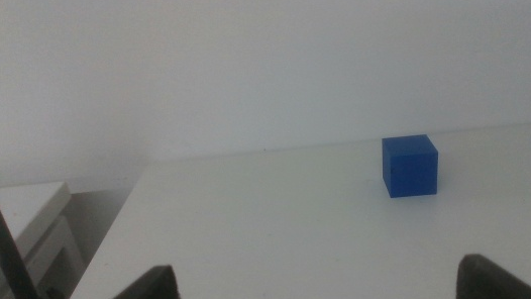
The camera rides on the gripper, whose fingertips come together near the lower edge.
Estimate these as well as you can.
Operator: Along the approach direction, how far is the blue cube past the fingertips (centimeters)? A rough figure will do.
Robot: 35
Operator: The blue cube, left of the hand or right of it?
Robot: right
